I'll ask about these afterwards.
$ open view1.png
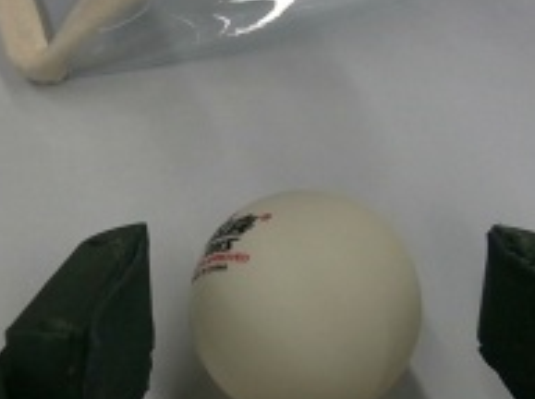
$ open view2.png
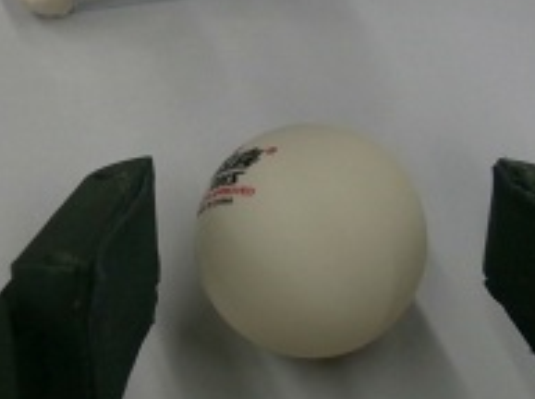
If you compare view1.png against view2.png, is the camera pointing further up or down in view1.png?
up
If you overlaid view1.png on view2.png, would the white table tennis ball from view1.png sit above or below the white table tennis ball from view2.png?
below
